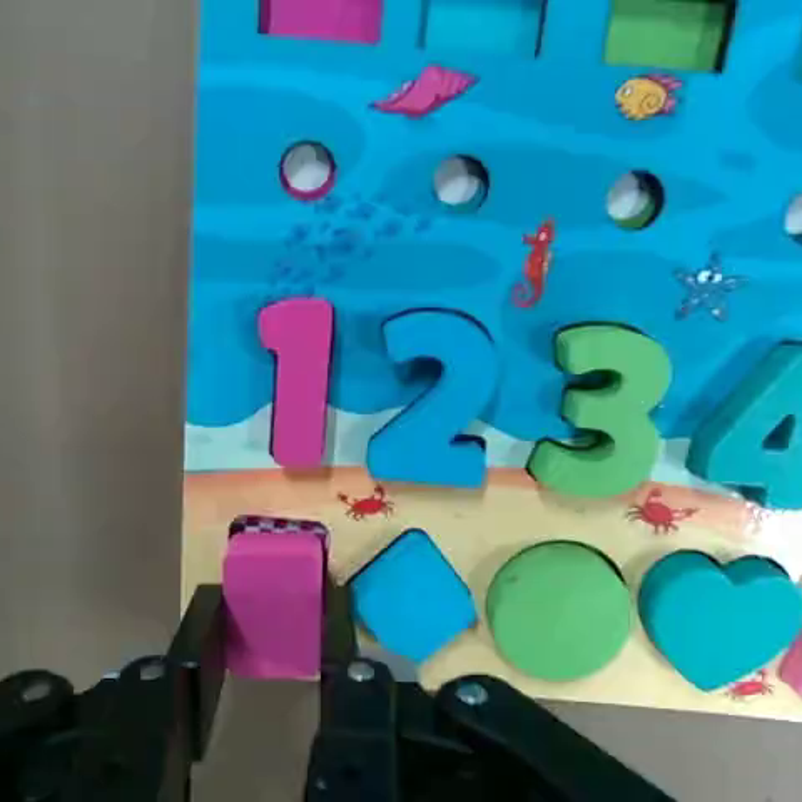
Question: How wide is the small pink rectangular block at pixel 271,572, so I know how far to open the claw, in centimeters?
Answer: 2.1 cm

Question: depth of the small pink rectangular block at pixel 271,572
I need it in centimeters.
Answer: 14.2 cm

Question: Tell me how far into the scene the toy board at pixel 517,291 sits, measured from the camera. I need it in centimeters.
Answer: 13.7 cm

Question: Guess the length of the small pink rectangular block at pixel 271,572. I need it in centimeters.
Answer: 3.4 cm

